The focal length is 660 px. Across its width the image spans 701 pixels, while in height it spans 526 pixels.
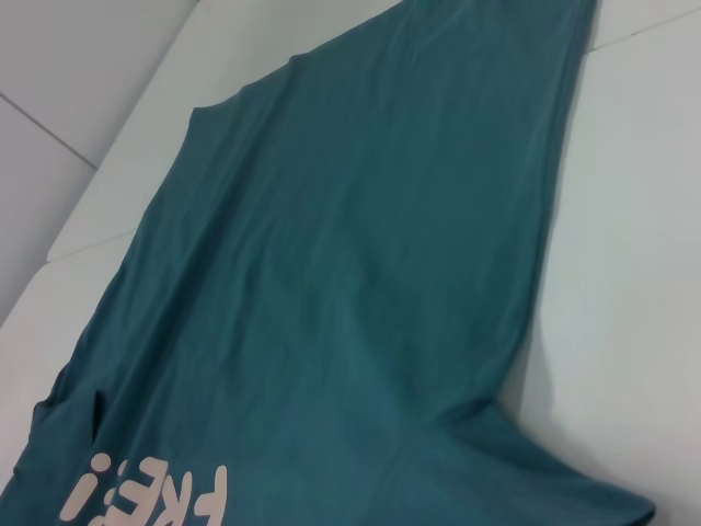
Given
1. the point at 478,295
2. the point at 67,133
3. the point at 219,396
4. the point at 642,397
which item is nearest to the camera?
the point at 642,397

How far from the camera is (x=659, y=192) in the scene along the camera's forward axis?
322mm

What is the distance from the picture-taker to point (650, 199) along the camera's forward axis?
1.060 ft

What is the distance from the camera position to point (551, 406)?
29.2 cm

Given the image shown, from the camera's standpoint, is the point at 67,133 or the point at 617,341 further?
the point at 67,133

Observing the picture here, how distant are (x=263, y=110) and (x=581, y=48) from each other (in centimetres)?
37.2

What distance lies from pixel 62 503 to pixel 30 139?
2.094ft

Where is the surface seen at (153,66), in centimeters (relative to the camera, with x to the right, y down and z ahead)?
(-33.8, -33.3, 111.7)

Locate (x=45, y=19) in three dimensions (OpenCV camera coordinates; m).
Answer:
(-0.459, -0.364, 0.987)

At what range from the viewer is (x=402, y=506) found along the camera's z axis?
1.001 feet

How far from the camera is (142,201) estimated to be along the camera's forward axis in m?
0.804

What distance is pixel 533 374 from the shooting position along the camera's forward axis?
30.7 cm

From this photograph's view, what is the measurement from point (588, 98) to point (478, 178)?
7.8 cm

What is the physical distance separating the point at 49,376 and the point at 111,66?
1.894 ft

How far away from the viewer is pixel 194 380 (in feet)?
1.626

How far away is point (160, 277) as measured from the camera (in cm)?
63.3

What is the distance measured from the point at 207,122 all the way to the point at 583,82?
20.33 inches

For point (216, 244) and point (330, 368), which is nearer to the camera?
point (330, 368)

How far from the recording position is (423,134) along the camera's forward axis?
0.486m

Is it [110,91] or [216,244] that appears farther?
[110,91]

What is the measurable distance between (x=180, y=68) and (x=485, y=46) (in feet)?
2.204

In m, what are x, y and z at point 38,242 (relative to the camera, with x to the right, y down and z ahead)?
(-0.459, -0.033, 0.968)

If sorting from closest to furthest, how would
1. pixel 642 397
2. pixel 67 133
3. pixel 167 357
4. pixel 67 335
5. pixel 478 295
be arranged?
pixel 642 397
pixel 478 295
pixel 167 357
pixel 67 335
pixel 67 133
